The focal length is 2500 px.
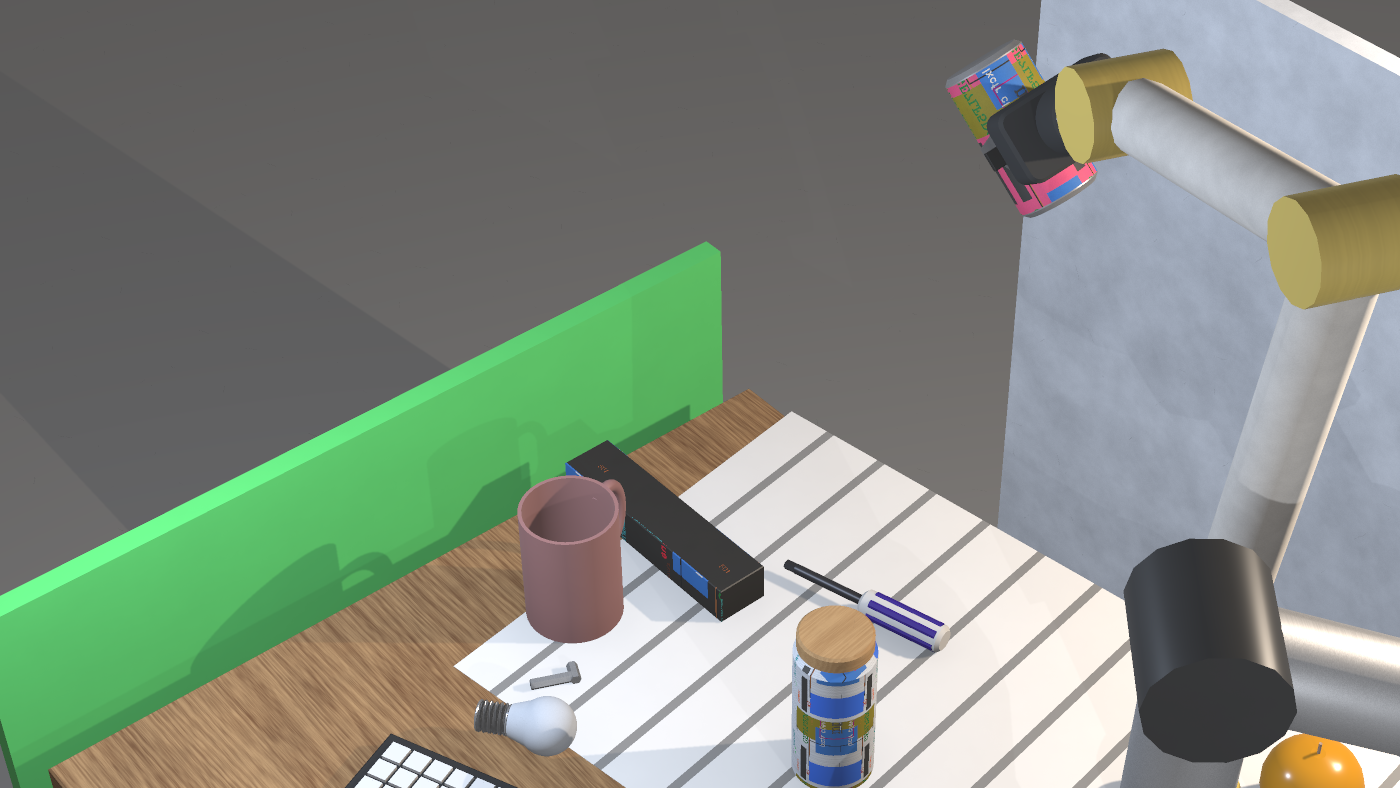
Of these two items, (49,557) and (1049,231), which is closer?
(1049,231)

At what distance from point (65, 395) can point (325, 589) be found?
1407 millimetres

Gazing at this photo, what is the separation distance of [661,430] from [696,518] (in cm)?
22.8

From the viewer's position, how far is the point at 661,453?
2.174m

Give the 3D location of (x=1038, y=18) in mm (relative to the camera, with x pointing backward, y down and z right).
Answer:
(-4057, -610, 550)

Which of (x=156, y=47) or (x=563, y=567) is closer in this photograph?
(x=563, y=567)

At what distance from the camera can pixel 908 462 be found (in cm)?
324.5

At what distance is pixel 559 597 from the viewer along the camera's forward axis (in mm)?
1969

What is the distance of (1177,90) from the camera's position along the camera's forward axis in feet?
5.329

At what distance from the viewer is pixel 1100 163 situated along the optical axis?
7.470 feet

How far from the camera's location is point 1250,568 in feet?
4.660

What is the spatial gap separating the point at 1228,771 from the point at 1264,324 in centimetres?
81.7

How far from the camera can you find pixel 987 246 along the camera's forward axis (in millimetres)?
3594

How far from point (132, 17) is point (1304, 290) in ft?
9.974

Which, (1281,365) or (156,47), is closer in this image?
(1281,365)

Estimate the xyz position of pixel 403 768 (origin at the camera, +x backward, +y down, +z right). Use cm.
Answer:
(-188.6, 28.3, -22.4)

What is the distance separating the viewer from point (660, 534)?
204.6 cm

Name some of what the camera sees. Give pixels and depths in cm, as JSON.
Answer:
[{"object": "mug", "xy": [576, 572], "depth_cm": 195.1}, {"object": "jar", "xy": [834, 698], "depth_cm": 180.3}]
